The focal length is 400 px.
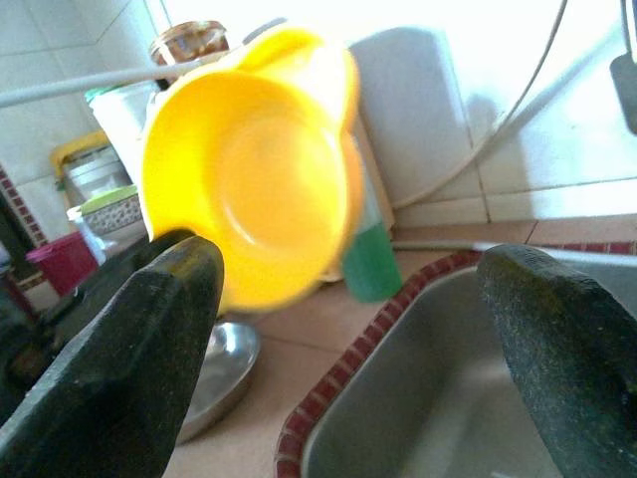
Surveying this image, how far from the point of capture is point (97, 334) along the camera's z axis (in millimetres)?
61

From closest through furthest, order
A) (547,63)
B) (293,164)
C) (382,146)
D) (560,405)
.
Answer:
(560,405)
(293,164)
(547,63)
(382,146)

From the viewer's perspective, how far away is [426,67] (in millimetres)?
458

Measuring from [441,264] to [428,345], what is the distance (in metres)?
0.090

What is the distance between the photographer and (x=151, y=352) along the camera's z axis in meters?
0.062

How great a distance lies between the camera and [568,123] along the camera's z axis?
1.297 feet

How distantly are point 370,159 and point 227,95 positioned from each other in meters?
0.355

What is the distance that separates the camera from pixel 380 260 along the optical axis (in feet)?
1.333

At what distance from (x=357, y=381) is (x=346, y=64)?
0.266 m

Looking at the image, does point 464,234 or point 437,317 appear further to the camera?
point 464,234

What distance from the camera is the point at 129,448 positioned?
0.192 ft

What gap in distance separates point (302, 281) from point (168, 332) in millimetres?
124

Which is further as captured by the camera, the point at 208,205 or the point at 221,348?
the point at 221,348

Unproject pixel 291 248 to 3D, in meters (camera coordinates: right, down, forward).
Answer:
(-0.014, 0.006, 0.204)

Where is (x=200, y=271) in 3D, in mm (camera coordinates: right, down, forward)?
(-25, 7, 84)

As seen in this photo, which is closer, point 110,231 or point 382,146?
point 110,231

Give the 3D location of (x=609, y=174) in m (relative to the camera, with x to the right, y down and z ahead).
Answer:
(0.290, -0.061, 0.393)

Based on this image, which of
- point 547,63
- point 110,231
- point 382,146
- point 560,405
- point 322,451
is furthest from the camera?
point 382,146

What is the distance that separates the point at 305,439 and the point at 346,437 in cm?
4.6

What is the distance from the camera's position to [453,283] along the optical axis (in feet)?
1.411

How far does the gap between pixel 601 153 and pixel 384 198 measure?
244mm

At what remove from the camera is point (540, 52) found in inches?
14.98

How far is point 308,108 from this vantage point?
181mm
